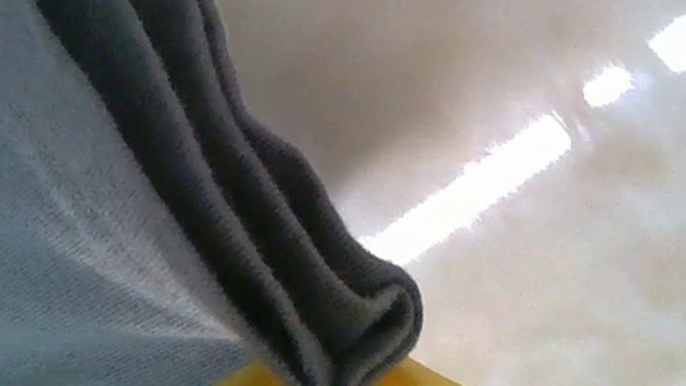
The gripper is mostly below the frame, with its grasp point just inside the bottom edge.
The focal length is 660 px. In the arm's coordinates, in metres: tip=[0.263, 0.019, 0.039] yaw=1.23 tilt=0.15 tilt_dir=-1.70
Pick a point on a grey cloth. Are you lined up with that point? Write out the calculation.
Grey cloth: at (50, 216)
Going straight down, the gripper lands at: (358, 244)
Gap right in the image: about -0.053 m
Gap up in the image: about 0.010 m
Image right, in the arm's axes = (cos(yaw), sin(yaw)) = (cos(1.23), sin(1.23)) = (0.334, 0.942)
Image up, in the arm's axes = (-sin(yaw), cos(yaw)) = (-0.942, 0.334)
Move = gap right * image right + gap up * image up = -0.053 * (0.334, 0.942) + 0.010 * (-0.942, 0.334) = (-0.027, -0.047) m
New position = tip + move = (0.263, 0.019) + (-0.027, -0.047) = (0.236, -0.028) m
Distance to move = sqrt((-0.027)^2 + (-0.047)^2) = 0.054 m
Lined up (within 0.02 m)? 0.054 >= 0.02, so no
